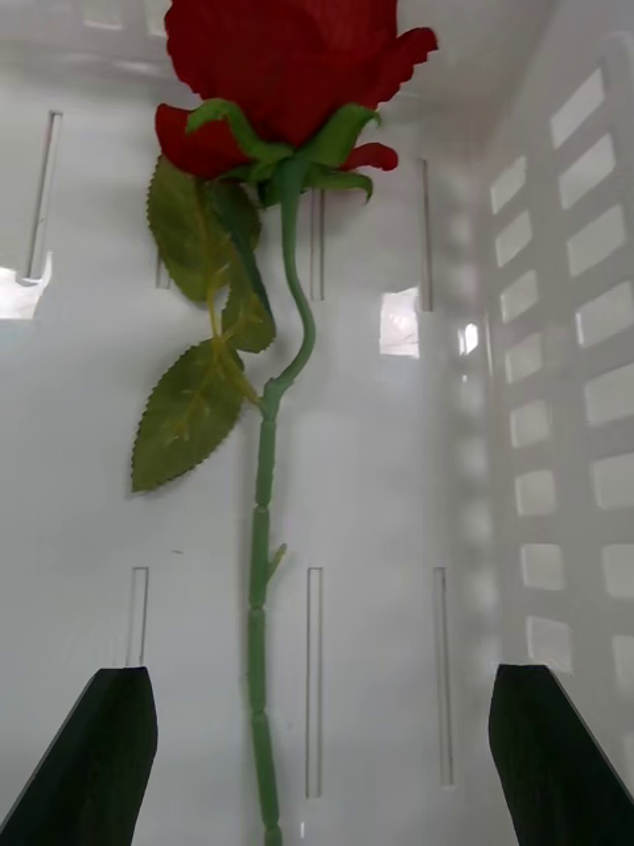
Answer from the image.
What length does the big leaf at column 197, row 403 have?
approximately 5.8cm

How wide should I open the fingers to get around the big leaf at column 197, row 403?
approximately 3.0cm

Find the real distance, not the image one, between the slotted white plastic box at column 458, row 451 and the big leaf at column 197, row 403.
approximately 10.1cm

